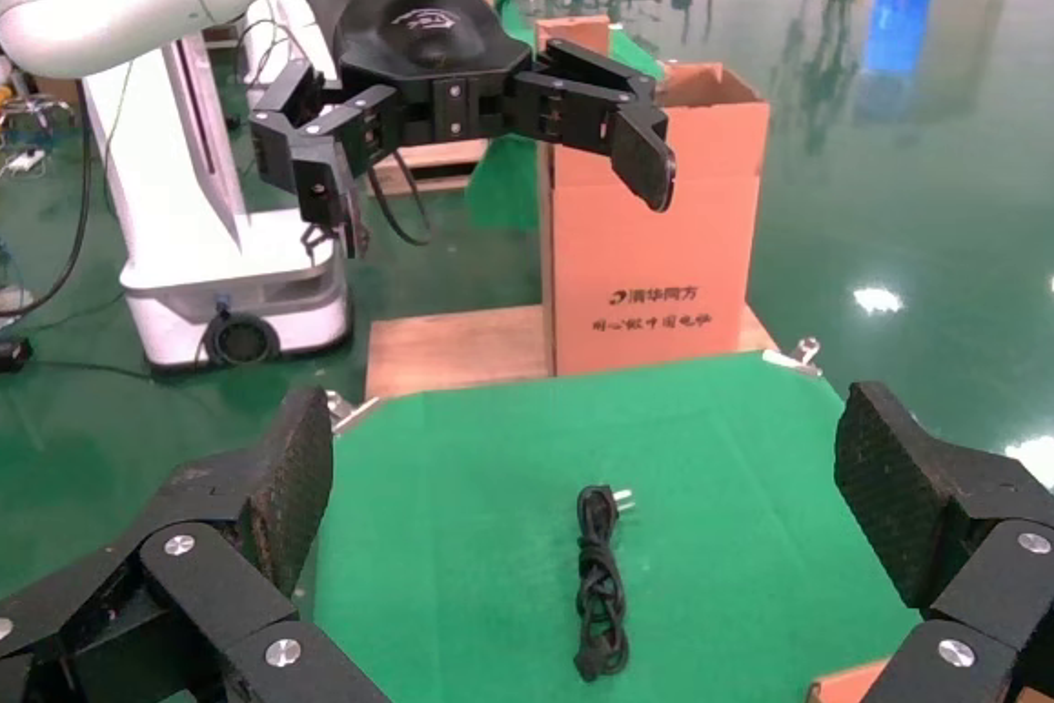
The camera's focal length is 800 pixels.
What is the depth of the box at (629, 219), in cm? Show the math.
Real size ≈ 37.9 cm
Opposite edges: (541, 222), (754, 215)
Size in the image = √((754 - 541)² + (222 - 215)²) = 213 px
Distance from the camera = focal length · real size / size in the image = 800 · 37.9 / 213 = 142.3 cm
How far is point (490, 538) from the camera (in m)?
0.764
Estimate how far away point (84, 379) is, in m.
2.161
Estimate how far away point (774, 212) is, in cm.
264.8
